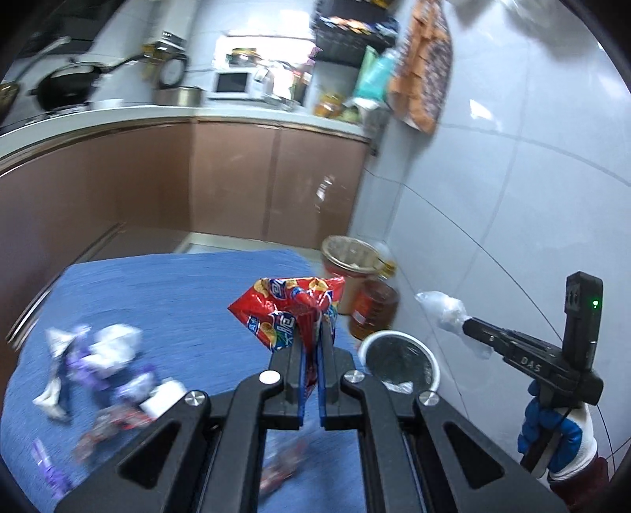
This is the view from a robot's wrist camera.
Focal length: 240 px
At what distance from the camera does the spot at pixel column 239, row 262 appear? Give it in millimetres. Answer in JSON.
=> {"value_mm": 490}
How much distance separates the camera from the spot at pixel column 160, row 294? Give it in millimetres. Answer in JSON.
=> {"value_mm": 364}
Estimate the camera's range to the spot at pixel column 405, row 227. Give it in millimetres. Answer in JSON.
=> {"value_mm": 959}
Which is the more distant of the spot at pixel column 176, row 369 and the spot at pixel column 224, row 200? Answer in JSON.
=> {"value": "spot at pixel column 224, row 200"}
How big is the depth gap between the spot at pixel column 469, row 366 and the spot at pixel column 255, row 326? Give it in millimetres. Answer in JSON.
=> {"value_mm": 340}
